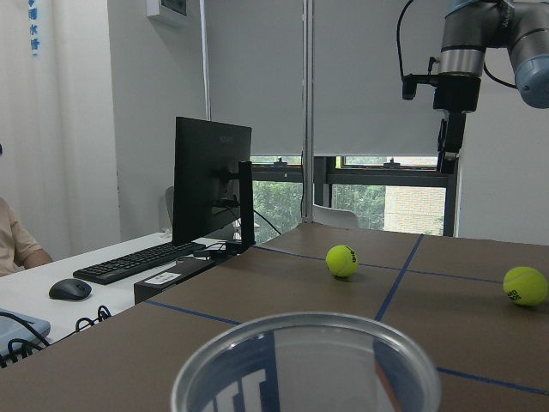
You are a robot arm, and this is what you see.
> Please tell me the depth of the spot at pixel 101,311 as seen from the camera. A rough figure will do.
~84 cm
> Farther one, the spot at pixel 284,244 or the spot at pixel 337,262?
the spot at pixel 284,244
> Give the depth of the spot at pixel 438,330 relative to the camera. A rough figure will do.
~67 cm
